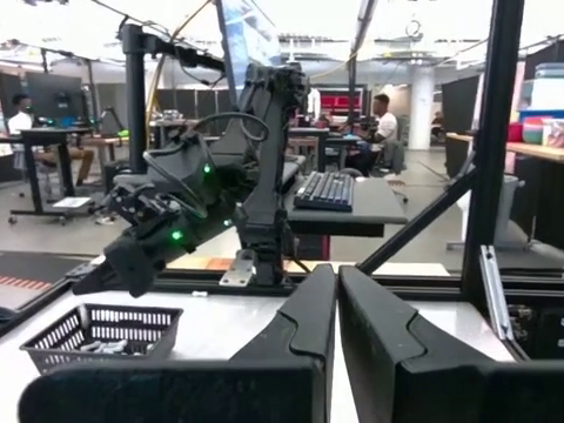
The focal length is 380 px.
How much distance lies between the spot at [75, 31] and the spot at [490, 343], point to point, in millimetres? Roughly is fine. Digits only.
5672
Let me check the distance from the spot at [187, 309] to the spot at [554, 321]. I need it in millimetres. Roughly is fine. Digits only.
618
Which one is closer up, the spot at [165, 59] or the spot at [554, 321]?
spot at [554, 321]
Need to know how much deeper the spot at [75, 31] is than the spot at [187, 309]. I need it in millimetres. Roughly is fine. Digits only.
4174
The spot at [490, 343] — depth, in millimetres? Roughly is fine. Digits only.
526
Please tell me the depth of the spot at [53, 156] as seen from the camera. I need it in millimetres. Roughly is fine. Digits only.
4412
